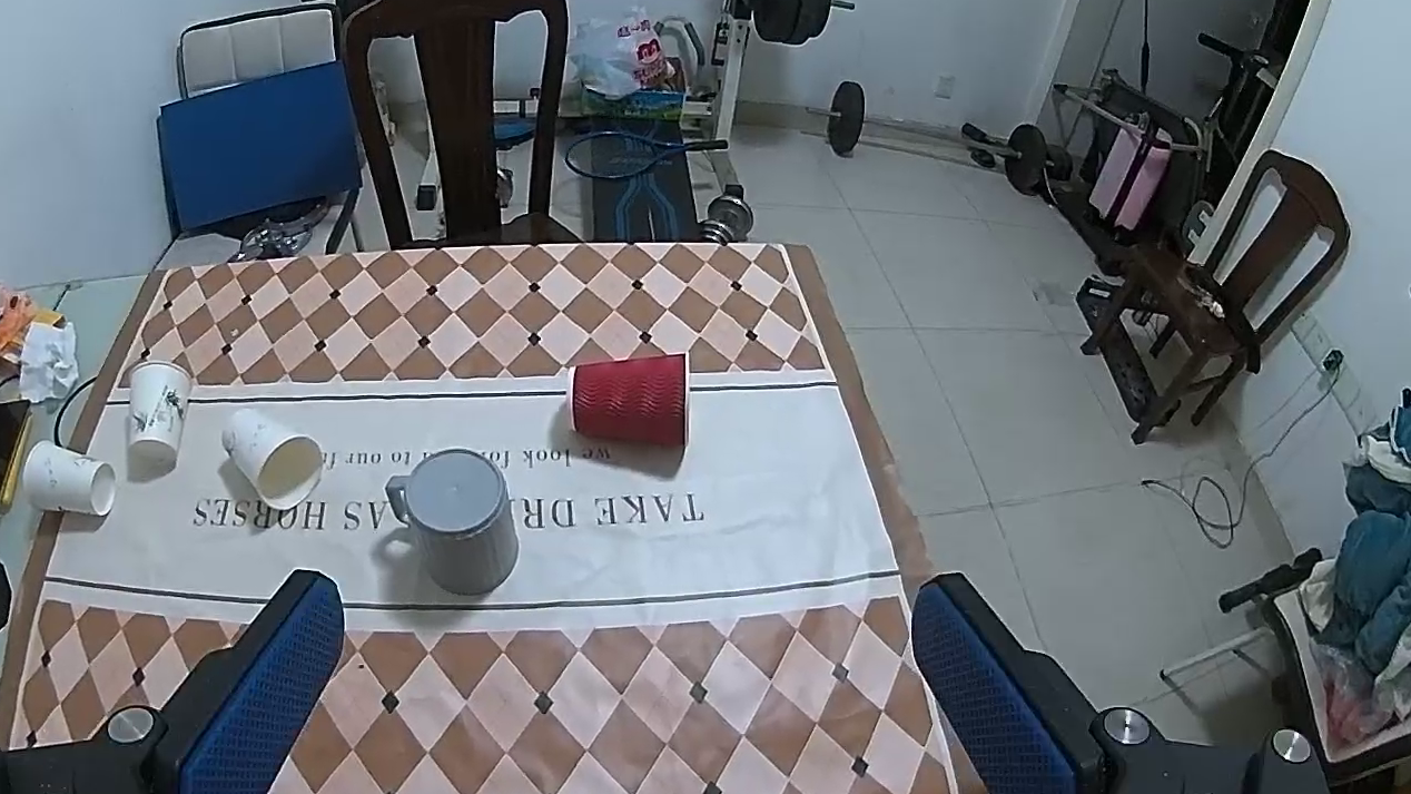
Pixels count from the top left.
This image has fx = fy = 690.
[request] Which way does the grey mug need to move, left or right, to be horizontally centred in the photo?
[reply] Right
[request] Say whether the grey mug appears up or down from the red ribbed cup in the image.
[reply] Down
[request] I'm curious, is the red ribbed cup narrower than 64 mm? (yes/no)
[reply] No
